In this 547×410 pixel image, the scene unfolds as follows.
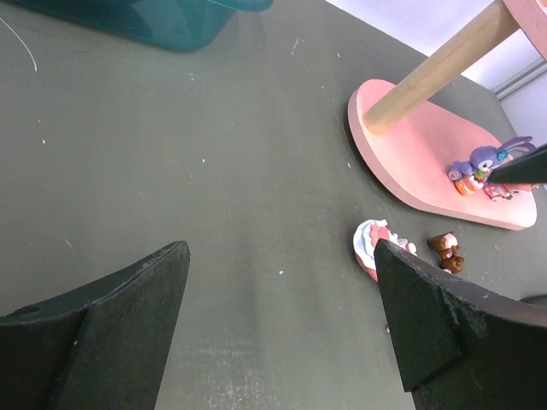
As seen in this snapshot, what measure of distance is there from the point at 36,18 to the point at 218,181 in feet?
0.574

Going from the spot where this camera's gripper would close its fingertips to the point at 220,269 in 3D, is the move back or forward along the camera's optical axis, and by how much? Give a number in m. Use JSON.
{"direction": "forward", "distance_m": 0.085}

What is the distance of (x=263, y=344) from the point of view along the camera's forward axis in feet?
0.744

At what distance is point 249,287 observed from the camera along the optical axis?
23.9cm

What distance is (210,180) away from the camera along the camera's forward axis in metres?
0.260

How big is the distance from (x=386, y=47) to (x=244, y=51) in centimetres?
32.1

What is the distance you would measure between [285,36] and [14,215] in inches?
13.63

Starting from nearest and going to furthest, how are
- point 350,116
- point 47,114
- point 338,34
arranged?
point 47,114, point 350,116, point 338,34

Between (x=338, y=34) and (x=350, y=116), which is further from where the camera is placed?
(x=338, y=34)

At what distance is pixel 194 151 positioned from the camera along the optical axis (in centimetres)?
26.3

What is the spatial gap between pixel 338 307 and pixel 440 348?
0.641 feet

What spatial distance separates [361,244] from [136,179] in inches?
7.29

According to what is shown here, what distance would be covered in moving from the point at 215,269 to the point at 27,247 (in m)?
0.109

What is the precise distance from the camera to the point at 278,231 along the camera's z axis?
0.900ft

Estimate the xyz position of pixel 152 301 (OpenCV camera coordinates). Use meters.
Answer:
(-0.042, 0.032, 0.110)

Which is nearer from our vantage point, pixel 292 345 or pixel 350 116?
pixel 292 345

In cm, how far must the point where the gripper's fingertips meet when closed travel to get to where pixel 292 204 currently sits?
14.8

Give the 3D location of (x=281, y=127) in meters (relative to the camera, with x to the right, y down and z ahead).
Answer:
(0.004, -0.077, 0.330)

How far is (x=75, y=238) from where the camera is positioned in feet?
0.634

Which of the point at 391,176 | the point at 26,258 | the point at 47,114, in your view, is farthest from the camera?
the point at 391,176

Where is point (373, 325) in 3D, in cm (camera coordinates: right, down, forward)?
(8.2, 10.4, 28.6)

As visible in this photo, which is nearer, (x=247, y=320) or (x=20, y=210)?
(x=20, y=210)

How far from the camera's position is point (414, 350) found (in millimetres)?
102

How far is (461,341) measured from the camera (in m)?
0.075

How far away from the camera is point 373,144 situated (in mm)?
353

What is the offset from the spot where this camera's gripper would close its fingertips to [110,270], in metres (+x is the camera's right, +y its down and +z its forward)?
(-0.100, 0.019, 0.047)

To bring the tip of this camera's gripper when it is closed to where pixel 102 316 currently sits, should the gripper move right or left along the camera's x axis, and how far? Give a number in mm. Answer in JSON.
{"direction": "left", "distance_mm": 44}
